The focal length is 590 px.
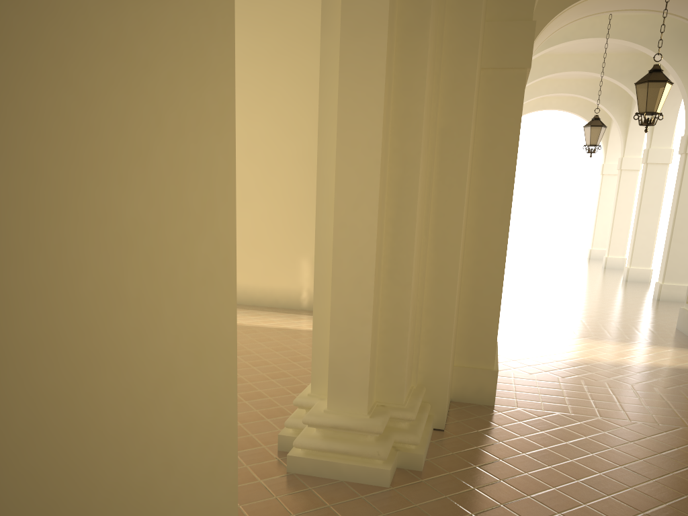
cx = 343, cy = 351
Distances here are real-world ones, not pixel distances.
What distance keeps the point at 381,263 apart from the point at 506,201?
2.15m

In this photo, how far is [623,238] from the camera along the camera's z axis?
71.7 ft

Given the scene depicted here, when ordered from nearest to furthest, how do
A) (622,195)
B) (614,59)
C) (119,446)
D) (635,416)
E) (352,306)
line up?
(119,446)
(352,306)
(635,416)
(614,59)
(622,195)

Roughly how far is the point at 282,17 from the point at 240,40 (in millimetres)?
903

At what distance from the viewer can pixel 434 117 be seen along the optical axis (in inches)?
201

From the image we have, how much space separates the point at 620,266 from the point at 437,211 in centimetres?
1920

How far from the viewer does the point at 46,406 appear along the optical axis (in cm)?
37

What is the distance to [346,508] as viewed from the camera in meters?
4.42

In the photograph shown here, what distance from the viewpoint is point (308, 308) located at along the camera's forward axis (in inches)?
466

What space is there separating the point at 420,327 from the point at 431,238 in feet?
2.76

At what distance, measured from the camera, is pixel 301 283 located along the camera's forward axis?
1174 cm

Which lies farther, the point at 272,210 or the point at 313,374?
the point at 272,210

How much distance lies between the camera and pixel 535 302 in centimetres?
1399

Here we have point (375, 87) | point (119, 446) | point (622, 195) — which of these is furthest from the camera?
point (622, 195)

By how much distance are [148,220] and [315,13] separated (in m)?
11.6

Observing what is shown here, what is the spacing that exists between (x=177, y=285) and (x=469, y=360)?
21.1 feet

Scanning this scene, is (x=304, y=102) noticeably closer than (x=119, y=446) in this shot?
No

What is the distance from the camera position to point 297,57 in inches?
422

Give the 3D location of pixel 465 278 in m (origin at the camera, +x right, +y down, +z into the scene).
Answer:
(1.35, -0.82, 6.54)

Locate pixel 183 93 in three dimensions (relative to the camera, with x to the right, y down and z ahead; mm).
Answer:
(-132, -212, 484)

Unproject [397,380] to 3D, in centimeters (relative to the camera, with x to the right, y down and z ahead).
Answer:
(47, 25, 517)

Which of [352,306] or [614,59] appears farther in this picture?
[614,59]

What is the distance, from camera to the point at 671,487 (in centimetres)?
497
